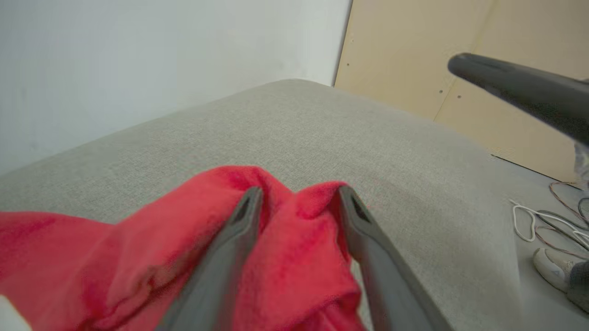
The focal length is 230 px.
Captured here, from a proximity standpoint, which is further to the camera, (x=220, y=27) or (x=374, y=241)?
(x=220, y=27)

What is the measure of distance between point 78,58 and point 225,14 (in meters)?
0.370

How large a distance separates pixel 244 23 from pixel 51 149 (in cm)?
57.3

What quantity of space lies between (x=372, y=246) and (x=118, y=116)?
0.617 meters

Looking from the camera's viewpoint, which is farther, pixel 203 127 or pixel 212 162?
pixel 203 127

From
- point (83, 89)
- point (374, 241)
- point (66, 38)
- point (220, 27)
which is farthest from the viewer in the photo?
point (220, 27)

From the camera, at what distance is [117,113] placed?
49.0cm

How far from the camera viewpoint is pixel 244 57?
72.2 centimetres

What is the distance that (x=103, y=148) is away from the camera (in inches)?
10.73

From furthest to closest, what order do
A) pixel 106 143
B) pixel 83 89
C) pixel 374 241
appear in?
pixel 83 89 > pixel 106 143 > pixel 374 241

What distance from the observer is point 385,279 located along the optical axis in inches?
2.57

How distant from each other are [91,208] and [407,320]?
0.794 feet

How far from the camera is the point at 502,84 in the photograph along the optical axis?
0.111 meters

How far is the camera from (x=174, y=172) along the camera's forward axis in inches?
9.40

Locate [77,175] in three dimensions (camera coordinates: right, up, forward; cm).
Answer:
(-22.4, 0.0, 22.2)

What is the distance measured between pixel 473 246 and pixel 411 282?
0.202 metres

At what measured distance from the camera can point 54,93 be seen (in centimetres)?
38.5

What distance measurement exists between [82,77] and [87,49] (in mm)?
53

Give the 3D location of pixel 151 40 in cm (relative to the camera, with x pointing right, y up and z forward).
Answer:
(-32.0, 30.1, 48.5)

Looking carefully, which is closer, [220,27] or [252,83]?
[220,27]

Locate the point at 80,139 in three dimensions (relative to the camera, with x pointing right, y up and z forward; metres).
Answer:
(-0.449, 0.076, 0.451)

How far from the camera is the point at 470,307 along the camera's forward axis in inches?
6.40

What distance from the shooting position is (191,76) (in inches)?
23.65
